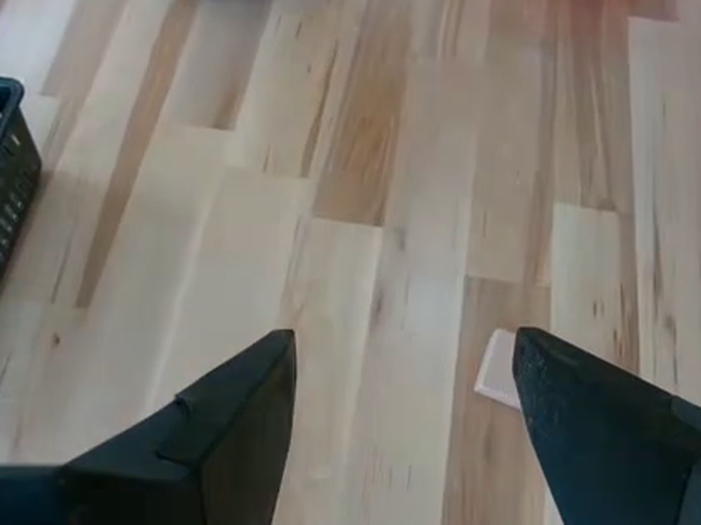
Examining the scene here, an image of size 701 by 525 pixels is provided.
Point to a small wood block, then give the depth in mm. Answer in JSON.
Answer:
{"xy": [497, 368], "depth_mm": 257}

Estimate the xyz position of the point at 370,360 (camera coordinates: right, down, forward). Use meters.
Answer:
(0.010, 0.046, 0.258)

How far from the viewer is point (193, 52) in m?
0.327

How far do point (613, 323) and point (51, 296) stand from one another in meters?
0.279

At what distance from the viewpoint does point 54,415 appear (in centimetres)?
24.7

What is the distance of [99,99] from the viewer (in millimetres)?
314

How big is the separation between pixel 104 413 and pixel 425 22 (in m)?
0.286

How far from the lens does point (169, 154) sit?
0.300 metres

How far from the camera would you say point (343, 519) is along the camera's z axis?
0.762 feet

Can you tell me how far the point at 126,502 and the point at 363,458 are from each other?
0.690 feet

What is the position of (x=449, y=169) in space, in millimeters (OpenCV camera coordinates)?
(55, -51, 298)

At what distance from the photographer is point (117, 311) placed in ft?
0.873

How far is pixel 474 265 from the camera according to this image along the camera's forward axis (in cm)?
27.7

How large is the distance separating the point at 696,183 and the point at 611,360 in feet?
0.395

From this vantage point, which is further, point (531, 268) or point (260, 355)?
point (531, 268)

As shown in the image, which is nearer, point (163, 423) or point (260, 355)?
point (163, 423)

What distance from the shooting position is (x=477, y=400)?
25.1cm

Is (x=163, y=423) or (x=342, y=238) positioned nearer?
(x=163, y=423)
